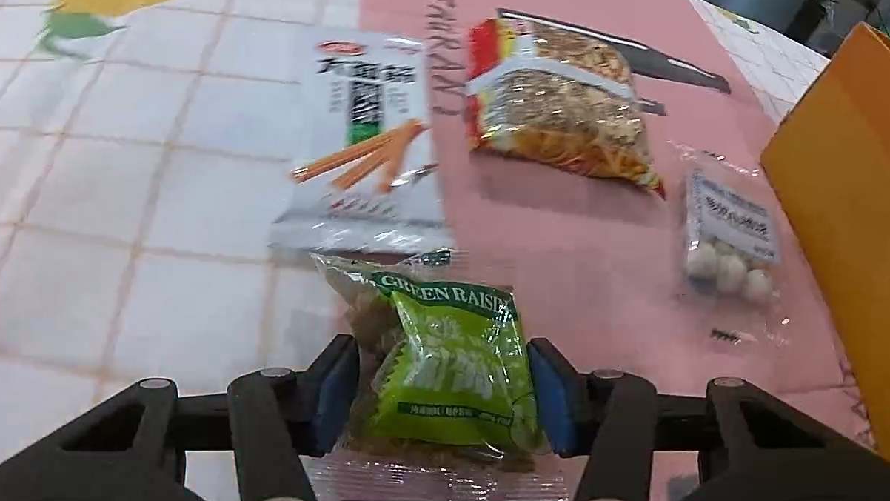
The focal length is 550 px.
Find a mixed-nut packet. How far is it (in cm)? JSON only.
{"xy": [549, 91], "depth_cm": 22.8}
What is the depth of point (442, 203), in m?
0.213
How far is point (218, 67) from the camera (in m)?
0.240
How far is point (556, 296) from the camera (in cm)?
20.7
